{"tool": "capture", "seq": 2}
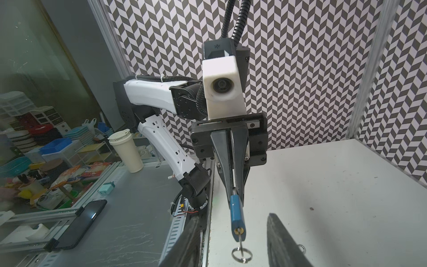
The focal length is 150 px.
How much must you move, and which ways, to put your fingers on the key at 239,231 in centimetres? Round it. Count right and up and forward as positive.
[1, -2, 1]

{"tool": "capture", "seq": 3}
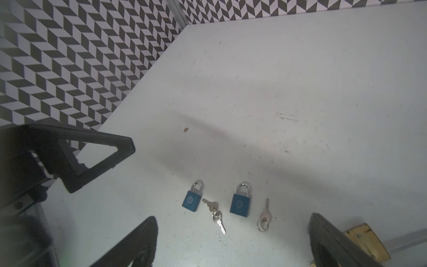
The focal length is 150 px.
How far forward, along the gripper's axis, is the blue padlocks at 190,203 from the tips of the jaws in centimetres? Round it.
11

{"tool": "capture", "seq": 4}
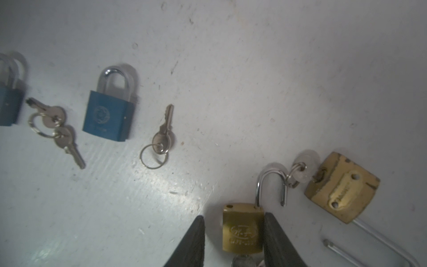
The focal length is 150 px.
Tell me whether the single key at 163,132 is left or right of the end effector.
left

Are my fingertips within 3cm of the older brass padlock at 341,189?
no

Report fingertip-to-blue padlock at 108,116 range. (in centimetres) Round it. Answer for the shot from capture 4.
10

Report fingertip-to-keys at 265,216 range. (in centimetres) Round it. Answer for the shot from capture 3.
12

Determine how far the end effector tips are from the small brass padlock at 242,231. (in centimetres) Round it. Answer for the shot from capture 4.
2

